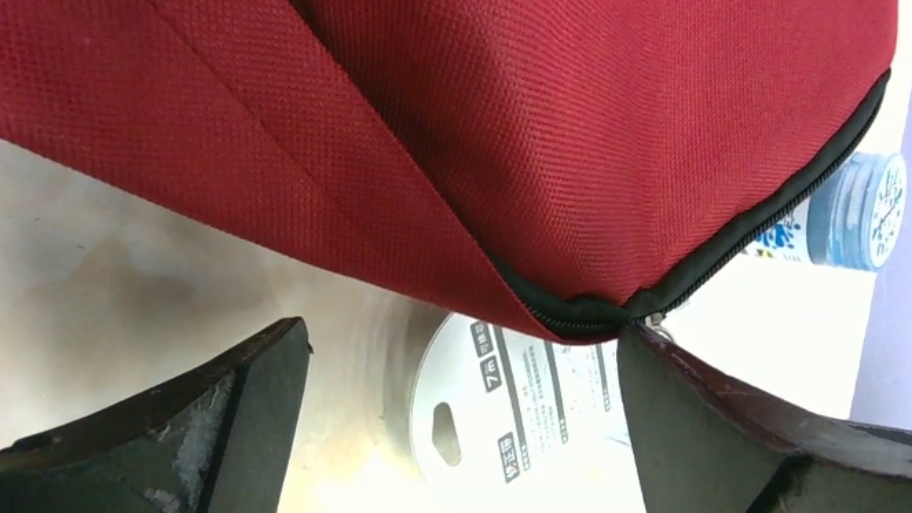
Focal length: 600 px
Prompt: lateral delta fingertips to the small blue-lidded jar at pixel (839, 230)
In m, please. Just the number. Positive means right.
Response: 0.197

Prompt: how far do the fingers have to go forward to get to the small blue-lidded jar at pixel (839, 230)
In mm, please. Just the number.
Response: 128

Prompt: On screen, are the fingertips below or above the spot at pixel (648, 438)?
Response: above

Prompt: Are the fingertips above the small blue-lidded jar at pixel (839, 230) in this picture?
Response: no

